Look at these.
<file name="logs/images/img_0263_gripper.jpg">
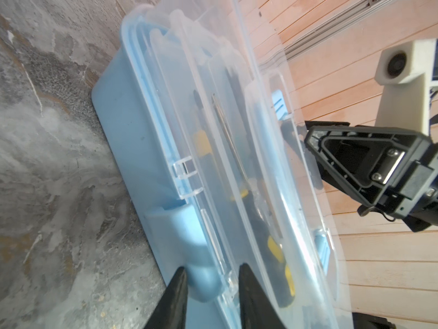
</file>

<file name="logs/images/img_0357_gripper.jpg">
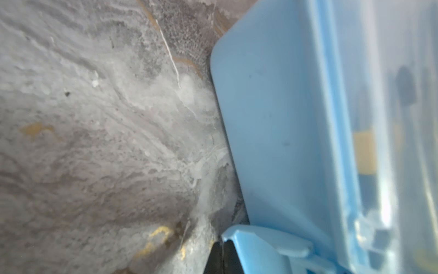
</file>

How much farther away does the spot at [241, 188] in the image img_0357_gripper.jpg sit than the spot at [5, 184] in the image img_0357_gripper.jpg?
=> 0.059 meters
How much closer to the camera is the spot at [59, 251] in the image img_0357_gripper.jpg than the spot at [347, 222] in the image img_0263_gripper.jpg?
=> 0.545 meters
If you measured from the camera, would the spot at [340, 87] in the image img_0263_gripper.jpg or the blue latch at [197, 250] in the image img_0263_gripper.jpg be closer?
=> the blue latch at [197, 250] in the image img_0263_gripper.jpg
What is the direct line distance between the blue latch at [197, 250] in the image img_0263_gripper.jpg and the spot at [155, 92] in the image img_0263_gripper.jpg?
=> 0.084 meters
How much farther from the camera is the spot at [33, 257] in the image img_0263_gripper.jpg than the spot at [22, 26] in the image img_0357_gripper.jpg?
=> 0.027 meters
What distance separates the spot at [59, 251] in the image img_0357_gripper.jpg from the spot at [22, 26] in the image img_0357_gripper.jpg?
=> 0.084 meters
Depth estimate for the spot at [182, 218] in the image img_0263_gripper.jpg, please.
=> 0.102 meters
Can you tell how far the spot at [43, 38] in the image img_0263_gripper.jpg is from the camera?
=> 0.133 meters
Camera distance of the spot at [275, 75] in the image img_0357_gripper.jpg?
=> 0.078 meters
